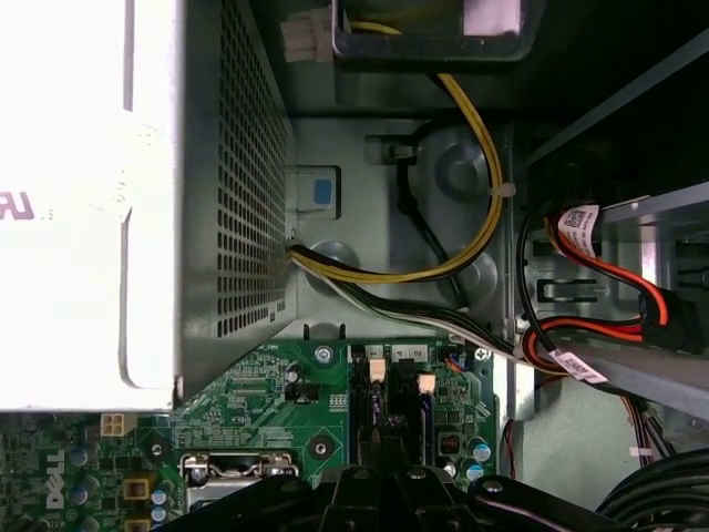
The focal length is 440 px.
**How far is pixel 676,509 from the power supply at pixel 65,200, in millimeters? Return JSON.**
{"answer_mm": 193}

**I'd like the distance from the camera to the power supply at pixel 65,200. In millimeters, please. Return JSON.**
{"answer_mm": 62}

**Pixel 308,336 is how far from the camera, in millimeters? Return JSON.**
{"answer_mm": 212}

